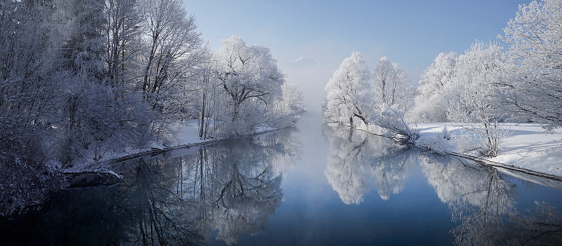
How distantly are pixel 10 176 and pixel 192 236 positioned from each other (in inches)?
162

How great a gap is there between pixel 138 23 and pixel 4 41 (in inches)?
284

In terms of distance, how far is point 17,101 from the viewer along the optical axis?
6.96m

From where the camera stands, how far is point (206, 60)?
18.8 meters

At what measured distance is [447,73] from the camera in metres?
35.8

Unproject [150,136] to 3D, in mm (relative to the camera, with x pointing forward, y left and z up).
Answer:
(12805, 6149, -652)

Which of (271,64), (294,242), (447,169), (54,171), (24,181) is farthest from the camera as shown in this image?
(271,64)

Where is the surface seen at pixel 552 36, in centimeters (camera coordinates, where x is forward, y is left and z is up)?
(923, -925, 296)

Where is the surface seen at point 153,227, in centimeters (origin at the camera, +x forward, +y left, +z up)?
(573, 271, -221)

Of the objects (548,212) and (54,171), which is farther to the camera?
(54,171)

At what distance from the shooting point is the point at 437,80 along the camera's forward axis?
37.7 meters

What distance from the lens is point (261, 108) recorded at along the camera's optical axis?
27.6 m

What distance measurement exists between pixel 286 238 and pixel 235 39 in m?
22.5

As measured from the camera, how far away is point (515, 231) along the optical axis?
210 inches

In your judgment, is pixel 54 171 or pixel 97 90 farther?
pixel 97 90

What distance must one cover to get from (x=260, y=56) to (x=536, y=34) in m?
19.5

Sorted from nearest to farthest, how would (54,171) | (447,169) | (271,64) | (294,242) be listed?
(294,242)
(54,171)
(447,169)
(271,64)

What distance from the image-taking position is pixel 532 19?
9891 millimetres

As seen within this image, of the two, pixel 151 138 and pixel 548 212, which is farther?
pixel 151 138

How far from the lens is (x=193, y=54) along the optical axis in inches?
649

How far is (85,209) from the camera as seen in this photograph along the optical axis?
21.6ft

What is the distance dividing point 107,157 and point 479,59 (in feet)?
62.6

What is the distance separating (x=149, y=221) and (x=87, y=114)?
5559 millimetres
